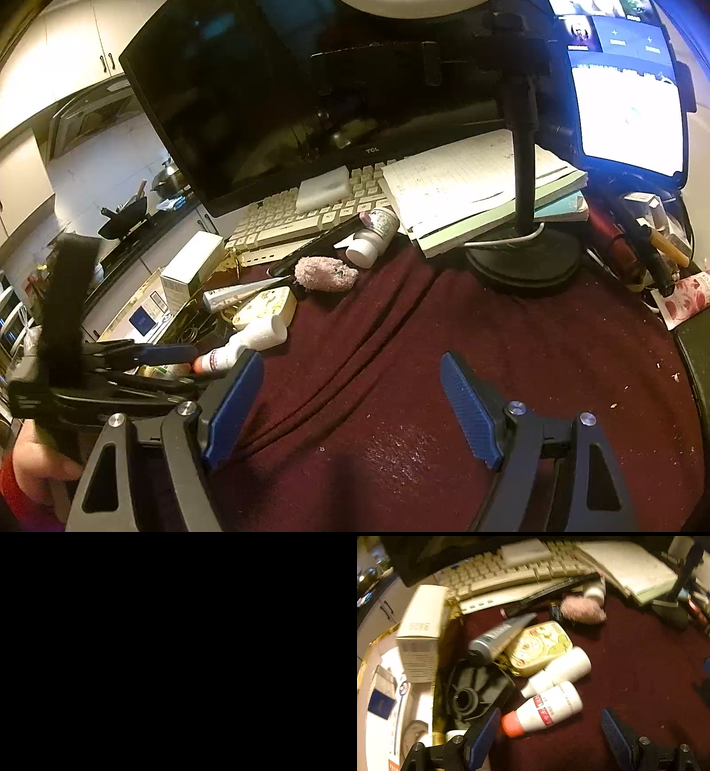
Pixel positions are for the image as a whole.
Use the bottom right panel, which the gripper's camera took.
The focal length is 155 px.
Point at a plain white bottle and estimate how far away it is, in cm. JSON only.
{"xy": [565, 667], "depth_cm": 12.9}
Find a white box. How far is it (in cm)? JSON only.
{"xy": [422, 632], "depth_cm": 9.3}
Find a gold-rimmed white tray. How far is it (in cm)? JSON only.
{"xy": [419, 705], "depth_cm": 12.8}
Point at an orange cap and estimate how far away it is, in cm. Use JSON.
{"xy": [512, 725], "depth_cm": 10.8}
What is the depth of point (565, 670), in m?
0.129
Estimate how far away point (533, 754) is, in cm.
11.5
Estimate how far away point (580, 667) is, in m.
0.130
